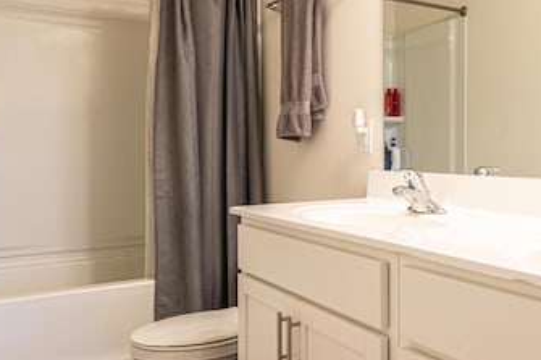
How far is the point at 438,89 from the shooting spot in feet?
5.78

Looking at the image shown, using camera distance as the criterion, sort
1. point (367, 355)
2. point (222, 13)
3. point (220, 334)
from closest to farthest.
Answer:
point (367, 355) < point (220, 334) < point (222, 13)

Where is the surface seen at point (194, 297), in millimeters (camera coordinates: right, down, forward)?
(-317, 506, 2498)

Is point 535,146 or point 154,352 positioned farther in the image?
point 154,352

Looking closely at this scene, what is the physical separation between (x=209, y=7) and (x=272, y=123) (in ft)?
1.93

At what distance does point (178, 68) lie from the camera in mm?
2437

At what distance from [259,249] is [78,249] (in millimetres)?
1836

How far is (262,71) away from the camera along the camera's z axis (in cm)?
270

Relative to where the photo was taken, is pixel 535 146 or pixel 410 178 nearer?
pixel 535 146

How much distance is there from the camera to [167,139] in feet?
8.13

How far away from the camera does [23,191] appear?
303 cm

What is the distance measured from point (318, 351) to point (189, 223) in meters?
1.24

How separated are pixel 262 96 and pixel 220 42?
33cm

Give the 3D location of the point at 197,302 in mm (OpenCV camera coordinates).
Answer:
(-303, 527, 2501)

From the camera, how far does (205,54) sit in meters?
2.50

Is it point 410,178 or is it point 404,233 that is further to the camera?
point 410,178

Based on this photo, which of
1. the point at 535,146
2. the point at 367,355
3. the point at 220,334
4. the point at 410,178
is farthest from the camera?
the point at 220,334

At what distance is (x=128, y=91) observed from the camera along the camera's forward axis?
325cm

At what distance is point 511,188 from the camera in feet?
4.77

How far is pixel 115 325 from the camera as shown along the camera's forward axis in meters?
2.57

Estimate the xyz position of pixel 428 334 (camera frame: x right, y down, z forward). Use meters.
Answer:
(0.29, 0.28, 1.01)

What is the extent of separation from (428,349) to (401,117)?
1.05 meters

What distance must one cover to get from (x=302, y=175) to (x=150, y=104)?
2.45 feet
